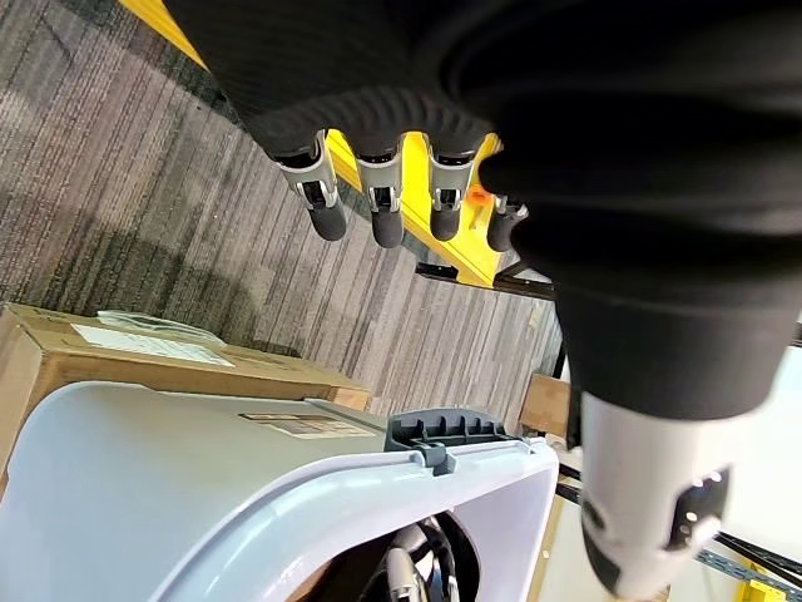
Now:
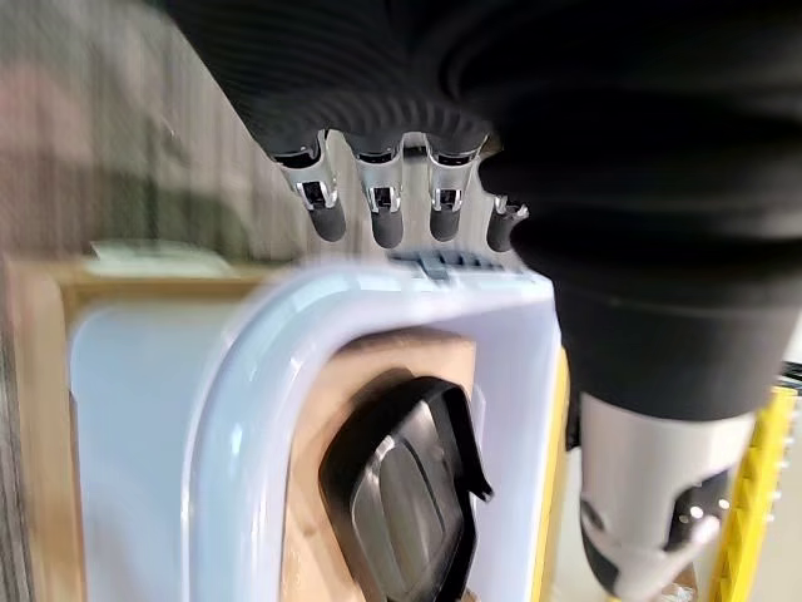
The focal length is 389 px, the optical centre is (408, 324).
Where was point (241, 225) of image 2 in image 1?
[251, 309]
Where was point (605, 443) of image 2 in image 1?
on the gripper
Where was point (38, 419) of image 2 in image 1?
out of view
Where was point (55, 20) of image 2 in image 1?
[135, 105]
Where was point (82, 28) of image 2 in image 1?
[157, 117]
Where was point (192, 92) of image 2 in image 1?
[241, 187]
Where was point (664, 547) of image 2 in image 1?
on the gripper
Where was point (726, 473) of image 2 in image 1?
on the gripper
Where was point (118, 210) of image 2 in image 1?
[136, 275]
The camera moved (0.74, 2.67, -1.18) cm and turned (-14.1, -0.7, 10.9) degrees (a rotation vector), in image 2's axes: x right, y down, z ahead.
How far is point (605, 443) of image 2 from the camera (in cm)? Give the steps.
Match in image 1: it moves with the camera, so can't triangulate
Estimated depth ≈ 7.3 cm
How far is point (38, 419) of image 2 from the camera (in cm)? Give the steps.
Match in image 1: out of view, so can't triangulate
Estimated depth ≈ 34.8 cm
